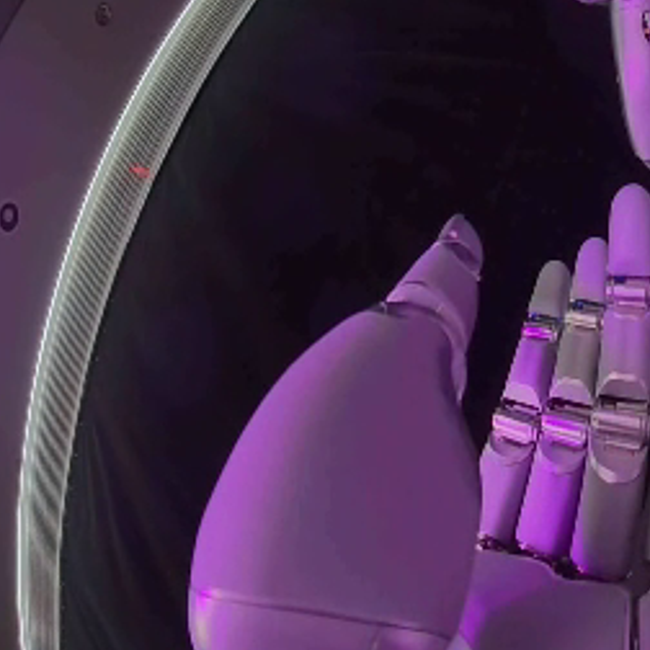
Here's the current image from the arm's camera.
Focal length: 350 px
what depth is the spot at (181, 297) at About 0.967 m
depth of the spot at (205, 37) About 1.216 m
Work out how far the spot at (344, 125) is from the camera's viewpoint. About 0.787 m
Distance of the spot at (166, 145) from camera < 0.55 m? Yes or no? No
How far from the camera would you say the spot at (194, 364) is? About 0.882 m
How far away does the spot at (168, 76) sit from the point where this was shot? About 1.176 m
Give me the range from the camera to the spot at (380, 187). About 0.695 m
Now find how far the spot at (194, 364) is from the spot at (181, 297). About 0.174 m
